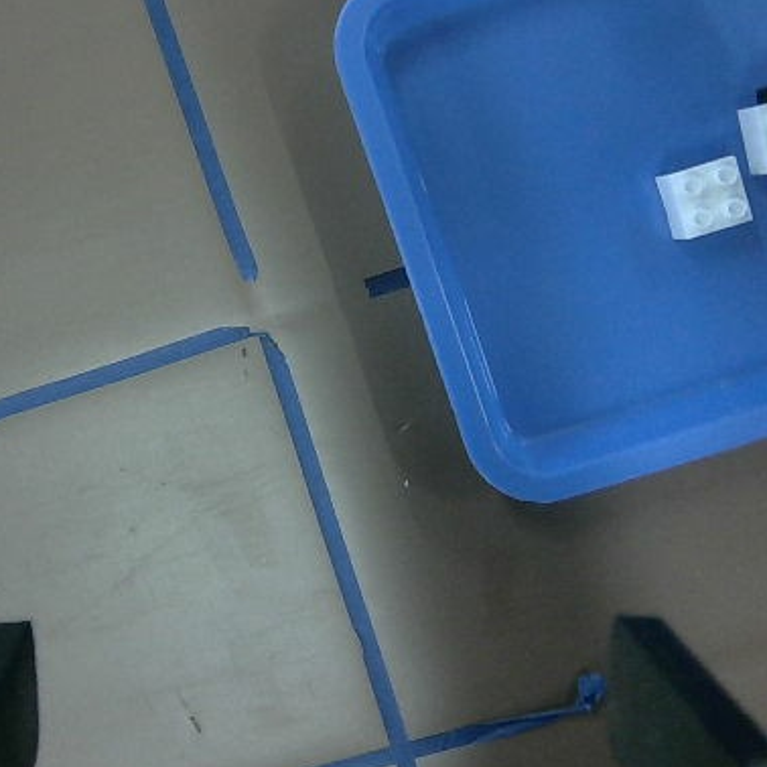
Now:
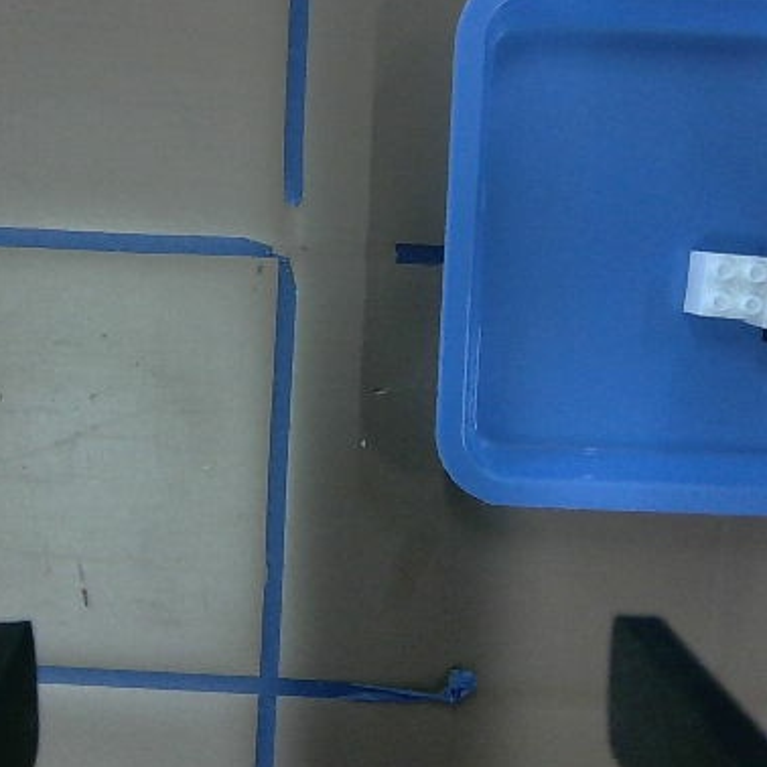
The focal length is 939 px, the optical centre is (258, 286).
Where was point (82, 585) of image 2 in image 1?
[188, 713]
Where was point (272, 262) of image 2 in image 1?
[254, 341]
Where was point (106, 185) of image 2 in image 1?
[72, 326]
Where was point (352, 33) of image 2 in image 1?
[244, 99]
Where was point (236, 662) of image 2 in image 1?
[363, 739]
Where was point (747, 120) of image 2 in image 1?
[658, 33]
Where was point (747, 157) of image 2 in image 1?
[673, 68]
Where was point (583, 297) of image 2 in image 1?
[564, 264]
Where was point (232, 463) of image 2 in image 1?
[287, 547]
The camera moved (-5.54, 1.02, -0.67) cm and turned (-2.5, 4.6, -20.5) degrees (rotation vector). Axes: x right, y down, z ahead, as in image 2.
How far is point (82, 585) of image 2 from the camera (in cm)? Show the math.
Match in image 1: (188, 713)
Lens distortion: small
Without the rotation = (188, 713) rotated by (2.5, -4.6, 20.5) degrees = (-23, 607)
Shift in x = -23 − 82 = -105 px
Pixels from centre = -23 − 258 = -281 px
Depth = (focal length × move right − pixels from centre × move ahead) / shift = (939 × (-5.54) − (-281) × (-0.67)) / (-105) = (-5202.06 − 188.27) / (-105) = -5390.33 / (-105) = 51.3 cm
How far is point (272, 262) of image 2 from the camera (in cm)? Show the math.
Match in image 1: (254, 341)
Lens distortion: small
Without the rotation = (254, 341) rotated by (2.5, -4.6, 20.5) degrees = (168, 283)
Shift in x = 168 − 272 = -104 px
Pixels from centre = 168 − 258 = -90 px
Depth = (focal length × move right − pixels from centre × move ahead) / shift = (939 × (-5.54) − (-90) × (-0.67)) / (-104) = (-5202.06 − 60.3) / (-104) = -5262.36 / (-104) = 50.6 cm
